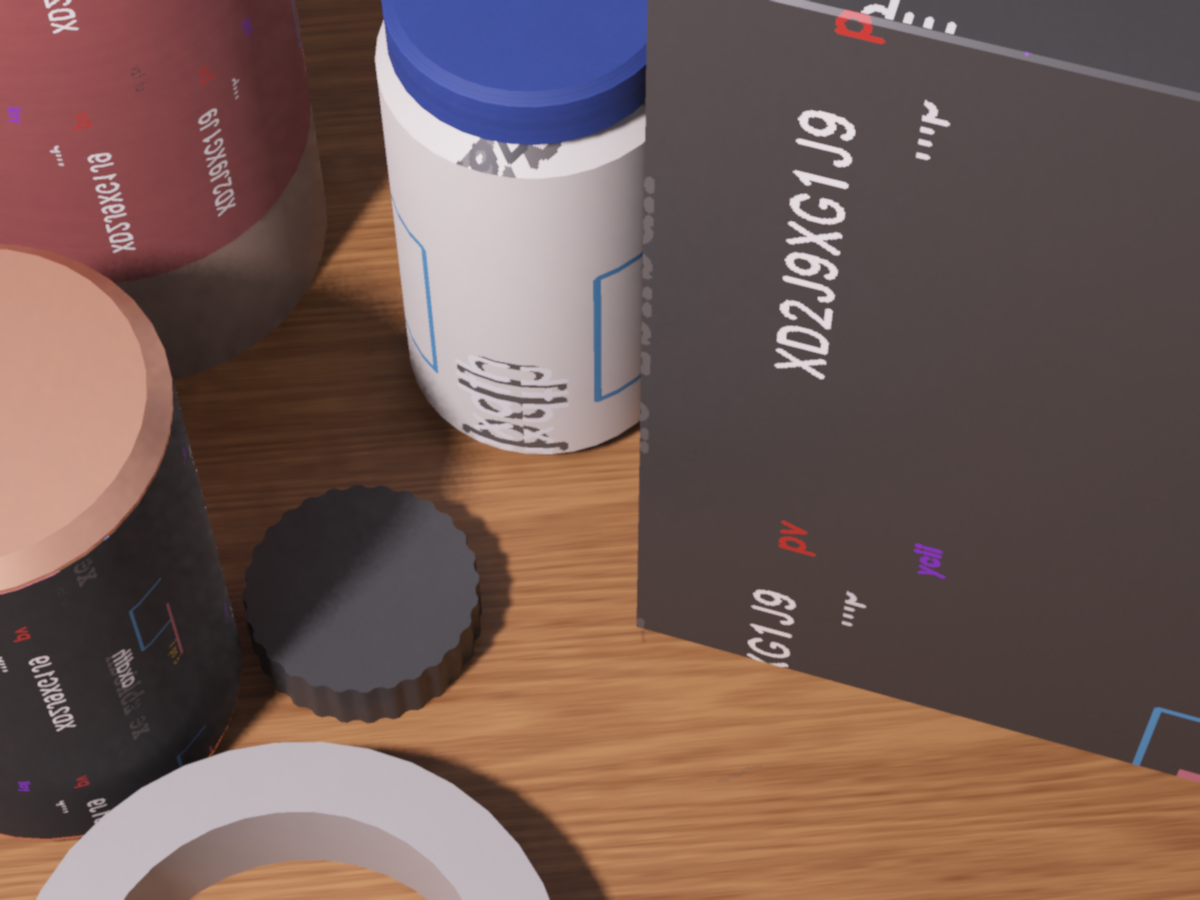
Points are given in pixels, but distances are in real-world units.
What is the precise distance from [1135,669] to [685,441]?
3.93 inches

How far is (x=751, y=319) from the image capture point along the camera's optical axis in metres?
0.453

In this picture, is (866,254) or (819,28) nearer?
(819,28)

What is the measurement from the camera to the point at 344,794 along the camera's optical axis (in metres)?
0.517

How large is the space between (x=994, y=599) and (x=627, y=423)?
106mm

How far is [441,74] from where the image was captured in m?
0.483

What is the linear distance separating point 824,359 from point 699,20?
0.274 ft

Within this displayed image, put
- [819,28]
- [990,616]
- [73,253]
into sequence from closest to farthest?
[819,28]
[990,616]
[73,253]

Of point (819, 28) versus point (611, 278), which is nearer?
point (819, 28)

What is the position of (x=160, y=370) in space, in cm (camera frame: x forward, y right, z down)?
(46.9, -7.8, -1.4)

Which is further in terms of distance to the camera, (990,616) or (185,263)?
(185,263)

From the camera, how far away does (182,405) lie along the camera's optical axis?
1.943 ft

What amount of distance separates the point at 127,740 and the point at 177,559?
0.149 feet

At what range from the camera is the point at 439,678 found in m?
0.548

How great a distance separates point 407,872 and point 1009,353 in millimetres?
169

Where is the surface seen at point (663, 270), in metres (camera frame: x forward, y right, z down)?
(0.449, 0.011, -0.030)

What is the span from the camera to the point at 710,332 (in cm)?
46.0

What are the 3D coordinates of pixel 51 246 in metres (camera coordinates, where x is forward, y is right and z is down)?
(0.550, -0.114, -0.042)

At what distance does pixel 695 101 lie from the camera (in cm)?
40.9

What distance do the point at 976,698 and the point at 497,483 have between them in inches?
4.54

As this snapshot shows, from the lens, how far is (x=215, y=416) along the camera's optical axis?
0.591m

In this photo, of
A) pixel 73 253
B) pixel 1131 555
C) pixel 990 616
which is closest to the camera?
pixel 1131 555

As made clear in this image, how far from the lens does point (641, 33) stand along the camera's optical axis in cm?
48.7
